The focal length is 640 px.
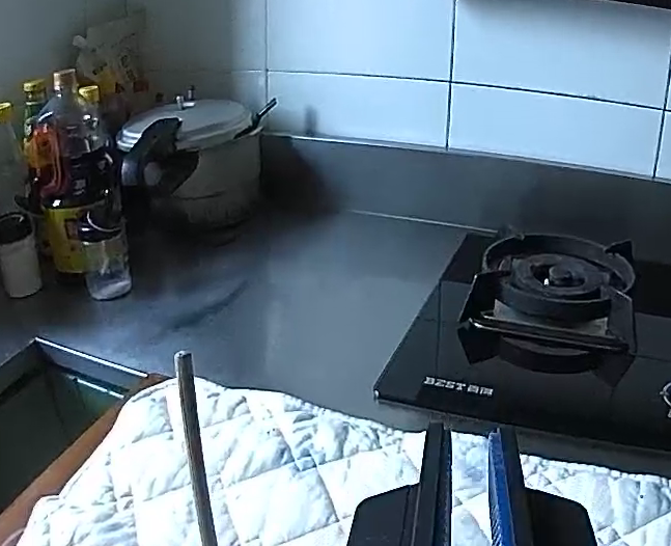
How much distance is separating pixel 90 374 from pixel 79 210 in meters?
0.231

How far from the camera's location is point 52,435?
798mm

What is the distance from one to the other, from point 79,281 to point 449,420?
1.918ft

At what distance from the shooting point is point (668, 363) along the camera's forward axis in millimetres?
653

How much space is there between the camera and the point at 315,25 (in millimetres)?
1006

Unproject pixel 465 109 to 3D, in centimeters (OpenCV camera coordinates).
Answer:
(19.7, -25.7, 96.4)

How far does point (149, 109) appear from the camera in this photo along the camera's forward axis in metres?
1.018

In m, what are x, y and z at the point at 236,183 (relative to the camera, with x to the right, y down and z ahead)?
(-0.159, -0.141, 1.003)

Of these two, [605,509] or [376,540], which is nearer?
[376,540]

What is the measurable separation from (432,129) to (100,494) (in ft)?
2.445

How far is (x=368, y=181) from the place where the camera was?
1052mm

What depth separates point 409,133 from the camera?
1022mm

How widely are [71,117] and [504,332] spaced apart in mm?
658

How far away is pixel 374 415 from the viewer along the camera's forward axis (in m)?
0.612

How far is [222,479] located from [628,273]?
53.8 cm

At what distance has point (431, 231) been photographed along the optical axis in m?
0.997

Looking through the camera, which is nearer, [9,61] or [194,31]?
[9,61]

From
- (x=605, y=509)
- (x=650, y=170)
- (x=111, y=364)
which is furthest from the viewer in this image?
(x=650, y=170)

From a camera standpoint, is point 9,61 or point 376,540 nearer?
point 376,540

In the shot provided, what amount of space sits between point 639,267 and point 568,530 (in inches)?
34.69

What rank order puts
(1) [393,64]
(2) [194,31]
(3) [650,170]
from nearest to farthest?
(3) [650,170] → (1) [393,64] → (2) [194,31]

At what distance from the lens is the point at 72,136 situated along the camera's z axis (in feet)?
2.750

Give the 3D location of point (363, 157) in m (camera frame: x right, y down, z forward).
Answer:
(0.043, -0.189, 1.038)
